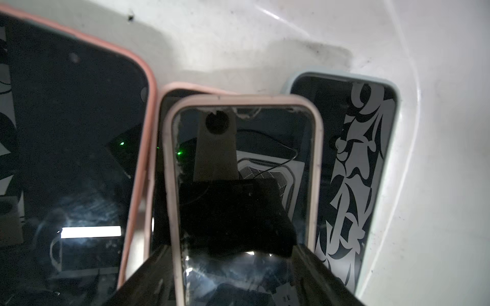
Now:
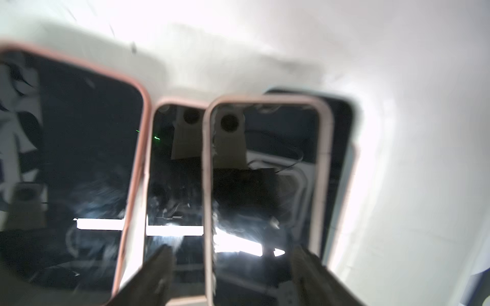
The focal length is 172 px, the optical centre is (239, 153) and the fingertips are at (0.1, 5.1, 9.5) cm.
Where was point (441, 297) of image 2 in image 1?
out of view
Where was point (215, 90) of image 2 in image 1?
[233, 74]
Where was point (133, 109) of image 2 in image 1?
[133, 93]
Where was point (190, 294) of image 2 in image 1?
out of view
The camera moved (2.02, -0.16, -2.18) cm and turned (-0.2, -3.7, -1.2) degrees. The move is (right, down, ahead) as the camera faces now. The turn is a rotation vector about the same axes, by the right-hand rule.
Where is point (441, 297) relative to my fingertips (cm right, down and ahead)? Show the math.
Same point in image 1: out of view, so can't triangulate
Depth by eye ~ 12.7 cm
Right of the camera ~ 15.0 cm
Down from the camera ~ 10.0 cm
From the fingertips = (right, down, depth) - fingertips = (15.0, 10.0, 12.7) - (0.1, 5.1, 9.5) = (14.9, 4.9, 3.2) cm
Between the fingers? no
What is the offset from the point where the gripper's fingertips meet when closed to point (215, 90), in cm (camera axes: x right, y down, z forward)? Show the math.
Same point in image 1: (233, 74)
Lens distortion: small
Without the rotation = (233, 74) rotated by (0.2, 3.7, 1.2) degrees = (246, 73)
Disparity in x = 246 - 215 = 31 px
Pixels from centre = 246 - 239 = 7 px
Depth = (focal length * move right - pixels from centre * move ahead) / disparity = (172 * 2.02 - 7 * (-2.18)) / 31 = (347.44 - (-15.26)) / 31 = 362.7 / 31 = 11.7 cm
Right of the camera ~ -1.6 cm
Down from the camera ~ -4.0 cm
From the fingertips = (right, down, depth) - fingertips = (-1.6, -4.0, 11.7) - (0.1, 5.1, 9.5) = (-1.7, -9.1, 2.2) cm
Between the fingers? no
